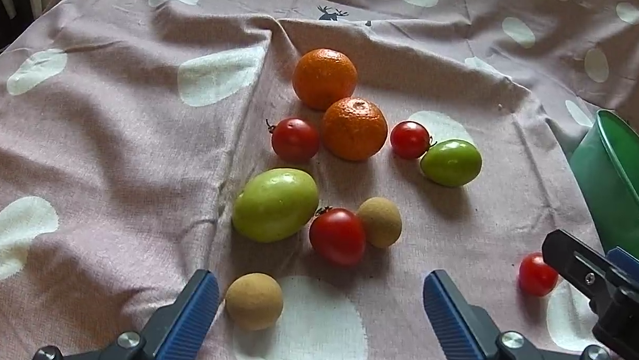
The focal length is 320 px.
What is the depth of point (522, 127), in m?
0.267
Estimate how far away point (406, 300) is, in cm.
16.9
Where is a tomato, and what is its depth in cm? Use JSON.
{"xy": [337, 232], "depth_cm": 15.9}
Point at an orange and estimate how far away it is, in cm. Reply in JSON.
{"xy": [324, 75], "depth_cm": 21.4}
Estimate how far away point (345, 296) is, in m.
0.163
